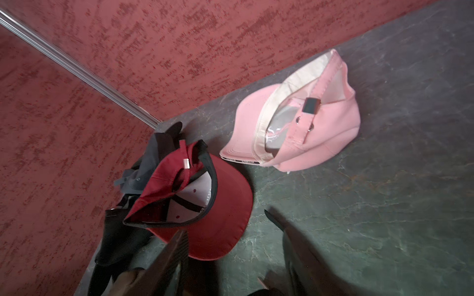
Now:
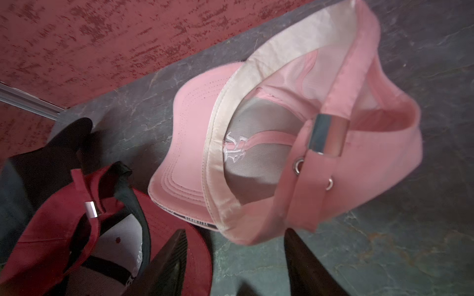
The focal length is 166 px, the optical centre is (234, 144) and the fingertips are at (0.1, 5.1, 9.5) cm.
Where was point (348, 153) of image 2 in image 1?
[319, 113]
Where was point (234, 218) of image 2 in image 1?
[268, 159]
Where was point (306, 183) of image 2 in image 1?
[300, 126]
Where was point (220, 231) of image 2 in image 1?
[260, 164]
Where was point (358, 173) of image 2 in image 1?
[324, 122]
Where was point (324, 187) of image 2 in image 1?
[307, 127]
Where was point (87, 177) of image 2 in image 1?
[187, 145]
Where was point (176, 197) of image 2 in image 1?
[236, 155]
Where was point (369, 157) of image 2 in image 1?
[328, 114]
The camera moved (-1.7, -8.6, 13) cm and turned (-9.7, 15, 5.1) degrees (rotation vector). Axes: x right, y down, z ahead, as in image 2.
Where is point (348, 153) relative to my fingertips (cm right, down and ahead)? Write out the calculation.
In image 1: (319, 113)
Lens distortion: small
With the camera's turn undone = (319, 113) rotated by (9.7, -15, -5.1) degrees = (268, 81)
Disparity in x = 268 − 348 = -80 px
Pixels from centre = 268 − 234 = 34 px
Depth = (focal length × move right − pixels from centre × move ahead) / disparity = (166 × (-1.7) − 34 × 13) / (-80) = (-282.2 − 442) / (-80) = -724.2 / (-80) = 9.1 cm
Right of the camera = (x − centre x) × depth / focal length = (348 − 234) × 9.1 / 166 = 6.2 cm
Down from the camera = (y − centre y) × depth / focal length = (153 − 144) × 9.1 / 166 = 0.5 cm
From the fingertips = (right, down, depth) − fingertips = (6.2, 0.5, 9.1) − (0.1, 5.1, 9.5) = (6.1, -4.6, -0.4) cm
Between the fingers? no
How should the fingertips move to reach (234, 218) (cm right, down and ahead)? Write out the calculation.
In image 1: (268, 159)
Lens distortion: small
With the camera's turn undone = (268, 159) rotated by (9.7, -15, -5.1) degrees = (224, 130)
Disparity in y = 130 − 218 = -88 px
Pixels from centre = 130 − 144 = -14 px
Depth = (focal length × move down − pixels from centre × move ahead) / disparity = (166 × (-8.6) − (-14) × 13) / (-88) = (-1427.6 − (-182)) / (-88) = -1245.6 / (-88) = 14.2 cm
Right of the camera ≈ 0.1 cm
Down from the camera ≈ 5.9 cm
From the fingertips = (right, down, depth) − fingertips = (0.1, 5.9, 14.2) − (0.1, 5.1, 9.5) = (0.0, 0.8, 4.7) cm
Between the fingers? no
